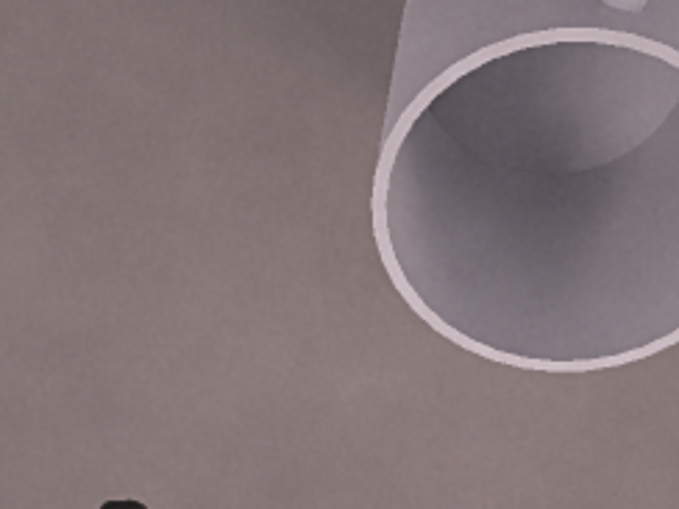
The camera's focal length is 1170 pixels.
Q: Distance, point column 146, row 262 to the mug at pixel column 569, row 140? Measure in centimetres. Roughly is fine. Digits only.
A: 14
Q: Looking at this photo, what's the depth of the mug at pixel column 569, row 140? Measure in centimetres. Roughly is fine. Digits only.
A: 34
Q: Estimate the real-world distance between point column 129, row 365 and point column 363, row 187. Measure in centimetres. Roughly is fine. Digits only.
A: 10
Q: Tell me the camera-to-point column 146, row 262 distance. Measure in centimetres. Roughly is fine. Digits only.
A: 38
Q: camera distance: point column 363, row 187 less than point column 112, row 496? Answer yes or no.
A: Yes
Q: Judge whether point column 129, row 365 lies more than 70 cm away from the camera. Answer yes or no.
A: No
